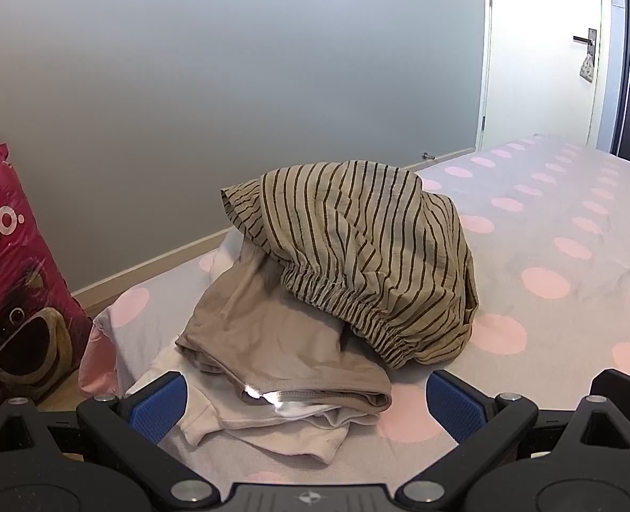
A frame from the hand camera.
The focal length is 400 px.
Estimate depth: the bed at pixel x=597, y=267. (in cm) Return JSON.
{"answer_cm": 52.2}
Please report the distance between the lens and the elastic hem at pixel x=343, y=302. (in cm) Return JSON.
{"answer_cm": 33.3}
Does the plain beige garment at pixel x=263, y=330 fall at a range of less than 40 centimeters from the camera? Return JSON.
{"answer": true}
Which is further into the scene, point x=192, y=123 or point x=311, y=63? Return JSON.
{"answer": "point x=311, y=63"}
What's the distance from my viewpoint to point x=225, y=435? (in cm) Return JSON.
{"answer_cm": 31.1}
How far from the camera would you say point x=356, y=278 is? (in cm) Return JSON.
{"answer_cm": 32.9}
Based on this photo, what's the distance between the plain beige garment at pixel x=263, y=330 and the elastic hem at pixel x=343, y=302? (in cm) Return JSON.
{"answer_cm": 7.2}
